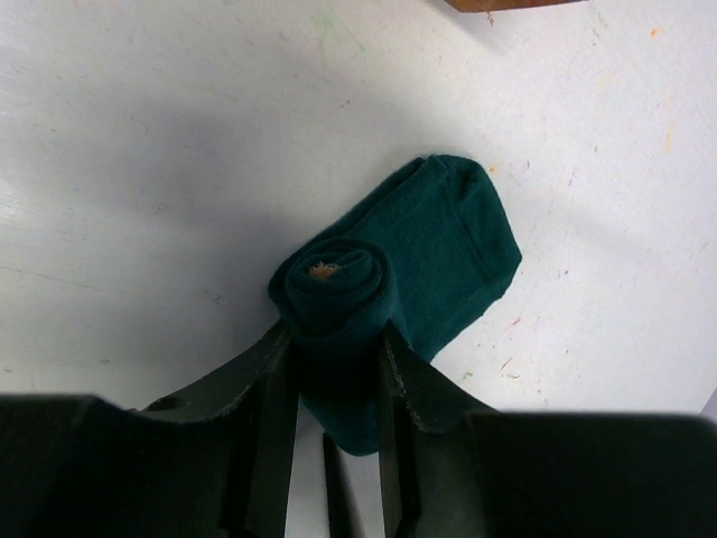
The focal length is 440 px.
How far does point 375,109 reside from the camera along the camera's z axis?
14.0 cm

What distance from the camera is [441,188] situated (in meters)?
0.161

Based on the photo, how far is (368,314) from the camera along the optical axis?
0.129m

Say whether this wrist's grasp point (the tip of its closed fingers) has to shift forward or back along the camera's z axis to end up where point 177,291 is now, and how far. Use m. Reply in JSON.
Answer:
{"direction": "back", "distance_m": 0.020}

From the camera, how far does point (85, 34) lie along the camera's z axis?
9.5 centimetres

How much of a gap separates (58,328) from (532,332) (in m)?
0.224

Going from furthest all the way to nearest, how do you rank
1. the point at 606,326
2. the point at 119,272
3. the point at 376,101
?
the point at 606,326
the point at 376,101
the point at 119,272

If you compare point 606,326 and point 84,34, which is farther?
point 606,326

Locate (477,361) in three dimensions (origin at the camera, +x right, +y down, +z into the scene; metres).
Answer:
(0.064, 0.047, 0.231)

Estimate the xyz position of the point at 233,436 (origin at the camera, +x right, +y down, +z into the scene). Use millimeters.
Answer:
(-18, 24, 63)

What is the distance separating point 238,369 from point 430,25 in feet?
0.393

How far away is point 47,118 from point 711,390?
2.300ft

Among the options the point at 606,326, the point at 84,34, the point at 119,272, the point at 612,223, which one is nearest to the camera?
the point at 84,34

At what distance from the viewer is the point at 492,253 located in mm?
186

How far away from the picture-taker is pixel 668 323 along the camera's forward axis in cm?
36.3

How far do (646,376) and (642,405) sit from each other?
0.045 meters

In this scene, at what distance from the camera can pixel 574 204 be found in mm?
221

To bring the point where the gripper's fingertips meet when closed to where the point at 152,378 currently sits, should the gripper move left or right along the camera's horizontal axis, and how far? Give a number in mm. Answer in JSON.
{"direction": "left", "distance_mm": 58}

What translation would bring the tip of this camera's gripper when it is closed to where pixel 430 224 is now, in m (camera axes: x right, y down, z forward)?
(0.034, -0.035, 0.016)

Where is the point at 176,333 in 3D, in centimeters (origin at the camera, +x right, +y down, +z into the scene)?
(-5.6, 1.9, 13.4)

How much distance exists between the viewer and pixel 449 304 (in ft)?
0.607

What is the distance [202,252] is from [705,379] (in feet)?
1.958

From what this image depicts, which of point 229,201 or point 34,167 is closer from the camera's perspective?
point 34,167

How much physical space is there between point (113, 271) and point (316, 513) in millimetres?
155

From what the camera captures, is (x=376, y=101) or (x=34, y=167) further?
(x=376, y=101)

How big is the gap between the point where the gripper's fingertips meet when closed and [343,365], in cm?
2.0

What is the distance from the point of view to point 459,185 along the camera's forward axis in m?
0.166
